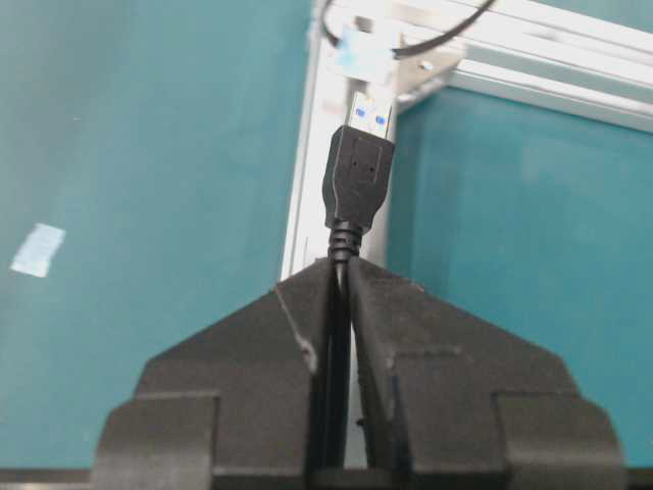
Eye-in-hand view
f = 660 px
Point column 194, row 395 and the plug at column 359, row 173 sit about 99mm from each other.
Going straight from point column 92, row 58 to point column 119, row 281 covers 85mm.
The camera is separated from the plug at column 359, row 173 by 163mm.
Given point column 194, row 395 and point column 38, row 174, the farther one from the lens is point column 38, row 174.
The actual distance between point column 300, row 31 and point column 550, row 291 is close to 143mm.
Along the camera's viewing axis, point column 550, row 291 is 256mm out.
